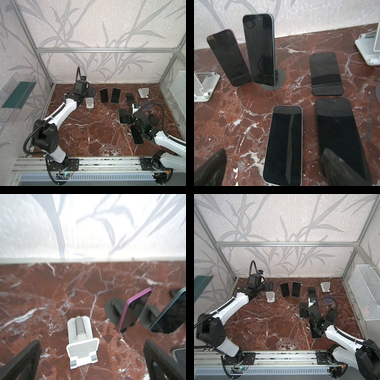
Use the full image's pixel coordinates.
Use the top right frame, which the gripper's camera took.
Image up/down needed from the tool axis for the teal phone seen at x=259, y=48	up
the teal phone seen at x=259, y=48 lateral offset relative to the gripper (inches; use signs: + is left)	1.1
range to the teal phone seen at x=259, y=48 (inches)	9.3
